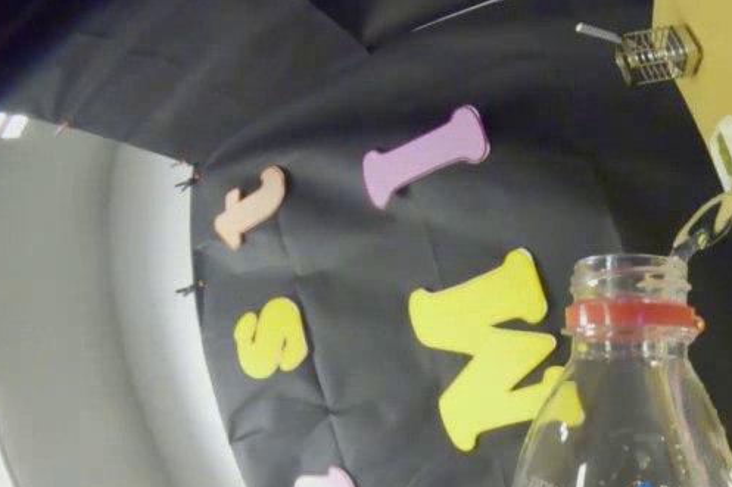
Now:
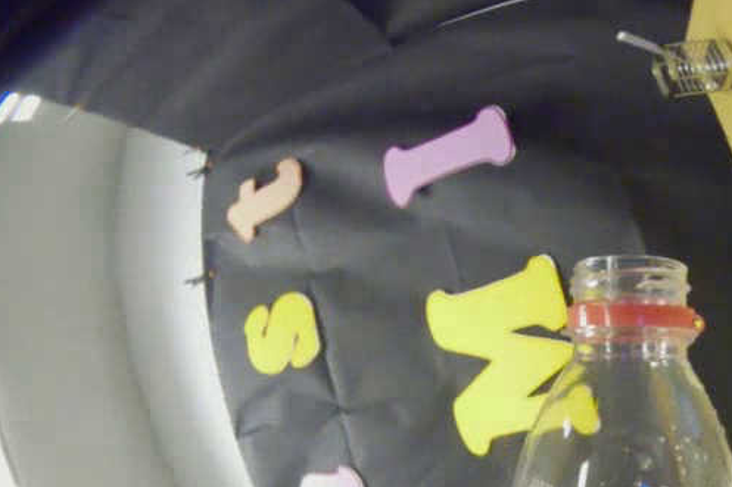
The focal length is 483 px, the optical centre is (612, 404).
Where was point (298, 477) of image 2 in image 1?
[291, 480]
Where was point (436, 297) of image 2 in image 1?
[418, 296]
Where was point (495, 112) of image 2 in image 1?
[469, 111]
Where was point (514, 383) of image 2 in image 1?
[497, 377]
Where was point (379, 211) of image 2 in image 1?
[360, 213]
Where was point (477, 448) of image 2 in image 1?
[464, 443]
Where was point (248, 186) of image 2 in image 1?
[233, 195]
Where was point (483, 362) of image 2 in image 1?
[466, 358]
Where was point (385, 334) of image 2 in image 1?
[369, 334]
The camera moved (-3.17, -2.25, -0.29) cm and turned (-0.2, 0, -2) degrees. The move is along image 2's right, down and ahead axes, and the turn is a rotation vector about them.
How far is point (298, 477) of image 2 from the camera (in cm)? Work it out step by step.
In image 1: (291, 480)
Lens distortion: too large to triangulate
Depth ≈ 105.6 cm
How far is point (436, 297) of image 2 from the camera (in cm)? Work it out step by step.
In image 1: (418, 296)
Lens distortion: too large to triangulate
Depth ≈ 88.4 cm
